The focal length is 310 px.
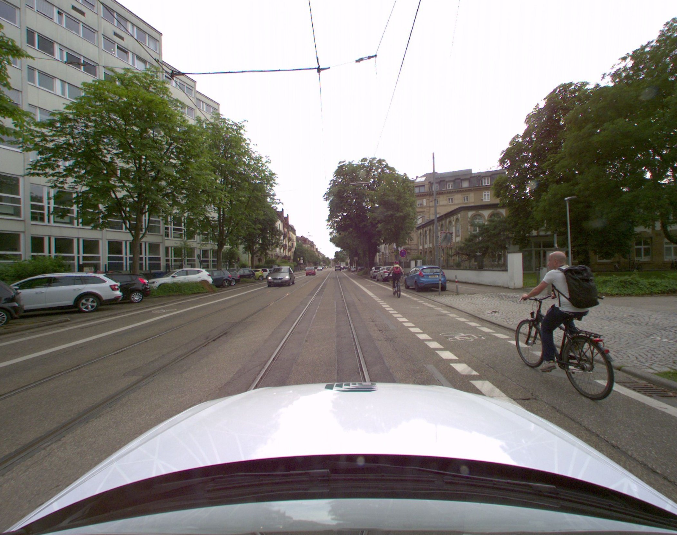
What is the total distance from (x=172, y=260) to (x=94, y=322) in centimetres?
3081

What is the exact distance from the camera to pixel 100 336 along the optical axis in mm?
7583

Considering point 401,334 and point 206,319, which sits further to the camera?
point 206,319

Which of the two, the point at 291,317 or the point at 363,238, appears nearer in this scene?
the point at 291,317

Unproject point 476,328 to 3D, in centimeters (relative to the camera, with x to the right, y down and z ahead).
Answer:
(339, 147, 760)

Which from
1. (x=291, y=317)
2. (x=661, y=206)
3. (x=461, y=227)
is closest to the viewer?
(x=291, y=317)

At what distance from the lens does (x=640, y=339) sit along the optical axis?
19.9 feet

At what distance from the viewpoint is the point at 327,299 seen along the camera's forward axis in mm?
14242

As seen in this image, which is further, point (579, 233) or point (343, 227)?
point (343, 227)

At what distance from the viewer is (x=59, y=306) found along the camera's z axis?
38.1 ft

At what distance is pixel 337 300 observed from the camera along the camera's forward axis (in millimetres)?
13382

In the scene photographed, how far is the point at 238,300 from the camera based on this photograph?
568 inches

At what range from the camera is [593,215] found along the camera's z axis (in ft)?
62.1

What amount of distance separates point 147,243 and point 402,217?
24.8 meters

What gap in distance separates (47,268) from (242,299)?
483 inches

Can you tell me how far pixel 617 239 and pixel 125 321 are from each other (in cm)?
2773

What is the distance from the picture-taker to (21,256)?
71.0 feet

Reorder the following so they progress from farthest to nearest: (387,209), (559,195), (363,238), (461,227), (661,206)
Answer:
1. (363,238)
2. (461,227)
3. (387,209)
4. (559,195)
5. (661,206)

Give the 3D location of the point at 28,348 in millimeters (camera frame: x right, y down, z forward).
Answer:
(-6406, 1645, 6676)

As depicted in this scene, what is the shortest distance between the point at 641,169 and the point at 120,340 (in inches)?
947

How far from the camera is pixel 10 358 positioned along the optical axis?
580 cm

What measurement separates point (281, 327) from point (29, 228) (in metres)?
24.5

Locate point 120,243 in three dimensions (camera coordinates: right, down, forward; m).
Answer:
(-19.64, -2.12, 28.79)
